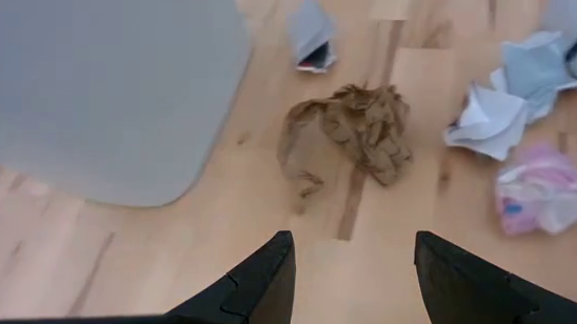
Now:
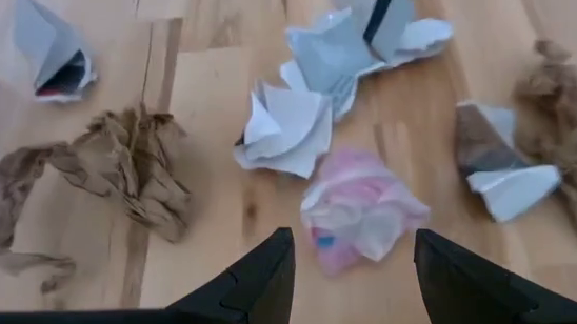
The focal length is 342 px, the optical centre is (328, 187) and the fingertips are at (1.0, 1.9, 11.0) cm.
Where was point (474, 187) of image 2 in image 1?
out of view
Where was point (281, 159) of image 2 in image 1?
[480, 143]
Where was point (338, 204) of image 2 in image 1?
[533, 183]
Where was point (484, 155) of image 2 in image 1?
out of view
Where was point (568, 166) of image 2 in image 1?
out of view
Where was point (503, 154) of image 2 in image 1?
out of view
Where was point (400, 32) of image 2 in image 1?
out of view
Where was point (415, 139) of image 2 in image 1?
out of view
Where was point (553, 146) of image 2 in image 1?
out of view
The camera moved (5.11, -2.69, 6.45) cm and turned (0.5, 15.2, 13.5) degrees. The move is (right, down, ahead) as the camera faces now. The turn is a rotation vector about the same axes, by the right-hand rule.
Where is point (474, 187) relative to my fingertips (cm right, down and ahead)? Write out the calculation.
Same point in image 1: out of view, so can't triangulate
Depth ≈ 14.8 cm
Right of the camera = (x - centre x) × depth / focal length = (474 - 328) × 14.8 / 342 = 6.3 cm
Down from the camera = (y - centre y) × depth / focal length = (187 - 187) × 14.8 / 342 = 0.0 cm
From the fingertips = (right, down, depth) - fingertips = (6.3, 0.0, 14.8) - (1.0, 1.9, 11.0) = (5.3, -1.9, 3.8) cm
Between the fingers? no
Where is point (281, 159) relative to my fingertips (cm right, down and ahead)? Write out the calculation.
Same point in image 1: (480, 143)
Lens distortion: small
Without the rotation = (480, 143) rotated by (-0.5, -15.2, -13.5) degrees = (369, 127)
Disparity in x = 369 - 281 = 88 px
Pixels from centre = 369 - 328 = 41 px
Depth = (focal length × move right - pixels from centre × move ahead) / disparity = (342 × 5.11 - 41 × 6.45) / 88 = (1747.62 - 264.45) / 88 = 1483.17 / 88 = 16.9 cm
Right of the camera = (x - centre x) × depth / focal length = (281 - 328) × 16.9 / 342 = -2.3 cm
Down from the camera = (y - centre y) × depth / focal length = (159 - 187) × 16.9 / 342 = -1.4 cm
From the fingertips = (right, down, depth) - fingertips = (-2.3, -1.4, 16.9) - (1.0, 1.9, 11.0) = (-3.3, -3.3, 5.9) cm
Between the fingers? no
